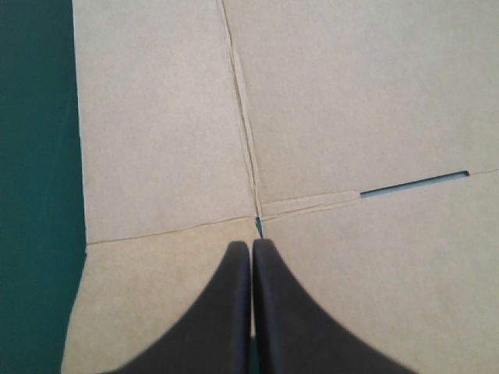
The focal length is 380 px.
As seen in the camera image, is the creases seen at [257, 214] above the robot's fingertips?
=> yes
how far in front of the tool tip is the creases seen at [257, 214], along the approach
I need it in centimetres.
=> 8.8
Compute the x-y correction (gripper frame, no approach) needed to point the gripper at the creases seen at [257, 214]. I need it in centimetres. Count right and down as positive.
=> [0.5, 2.7]
